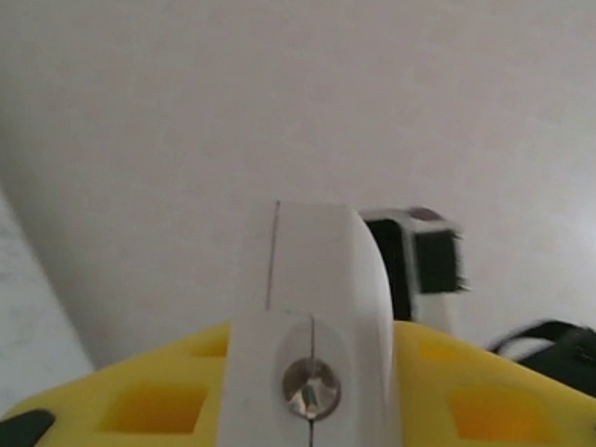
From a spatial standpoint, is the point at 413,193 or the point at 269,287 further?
the point at 413,193

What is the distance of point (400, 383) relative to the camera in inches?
2.89

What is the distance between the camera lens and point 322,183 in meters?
0.71

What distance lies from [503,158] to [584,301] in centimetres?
19.3

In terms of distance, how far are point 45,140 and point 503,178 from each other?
1.776 ft

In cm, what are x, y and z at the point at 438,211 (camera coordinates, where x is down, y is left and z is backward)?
(-1.5, -16.2, -70.2)

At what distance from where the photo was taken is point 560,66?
66.5 cm

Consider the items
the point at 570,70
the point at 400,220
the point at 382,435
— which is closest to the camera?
the point at 382,435

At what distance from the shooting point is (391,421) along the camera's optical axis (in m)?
0.06

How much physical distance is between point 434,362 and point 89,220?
2.344 feet

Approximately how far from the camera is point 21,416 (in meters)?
0.07

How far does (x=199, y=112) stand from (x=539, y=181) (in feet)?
1.31

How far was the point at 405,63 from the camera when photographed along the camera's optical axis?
0.68 m

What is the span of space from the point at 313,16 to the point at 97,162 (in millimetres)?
309

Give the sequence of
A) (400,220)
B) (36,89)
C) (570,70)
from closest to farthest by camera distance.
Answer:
1. (400,220)
2. (570,70)
3. (36,89)

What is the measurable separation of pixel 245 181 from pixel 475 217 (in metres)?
0.27

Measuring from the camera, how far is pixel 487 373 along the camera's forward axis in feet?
0.24

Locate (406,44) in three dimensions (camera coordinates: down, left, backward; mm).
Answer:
(-204, -124, -675)

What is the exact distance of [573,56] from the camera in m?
0.66

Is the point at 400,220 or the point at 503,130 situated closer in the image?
the point at 400,220

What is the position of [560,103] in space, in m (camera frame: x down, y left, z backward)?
(-0.136, -0.299, -0.671)

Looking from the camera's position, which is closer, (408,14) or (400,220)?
(400,220)

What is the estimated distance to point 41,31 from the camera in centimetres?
71.4
